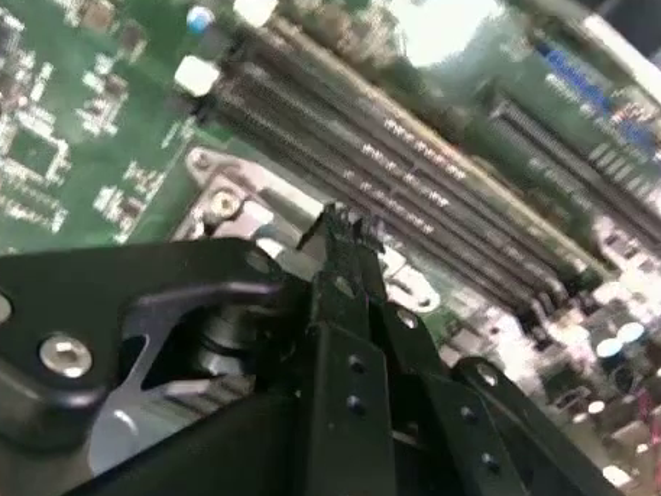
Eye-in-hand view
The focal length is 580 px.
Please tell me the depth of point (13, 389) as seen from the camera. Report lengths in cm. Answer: 6.2
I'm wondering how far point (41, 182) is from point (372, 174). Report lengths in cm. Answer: 10.8
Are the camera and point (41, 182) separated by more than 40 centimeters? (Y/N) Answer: N.
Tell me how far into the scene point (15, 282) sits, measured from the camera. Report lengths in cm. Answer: 7.4
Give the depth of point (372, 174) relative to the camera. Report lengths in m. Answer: 0.181
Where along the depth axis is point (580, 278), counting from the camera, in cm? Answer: 20.1
